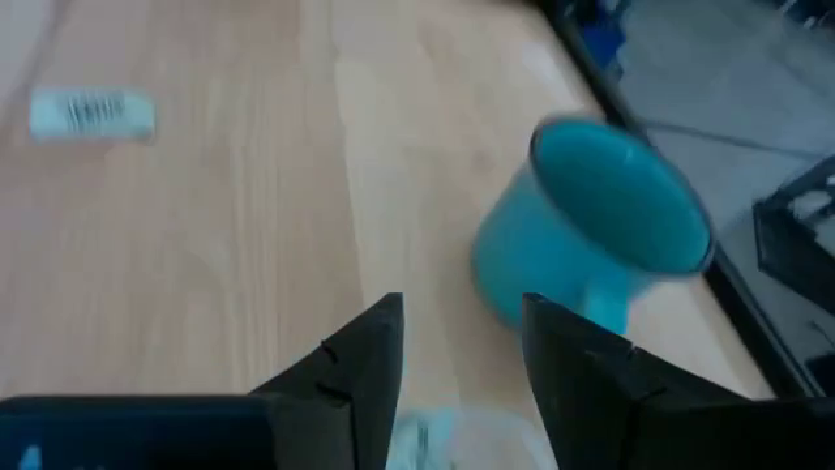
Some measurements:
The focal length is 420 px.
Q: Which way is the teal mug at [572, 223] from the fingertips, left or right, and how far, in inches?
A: 2.4 inches right
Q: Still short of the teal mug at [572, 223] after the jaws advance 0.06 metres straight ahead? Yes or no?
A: Yes
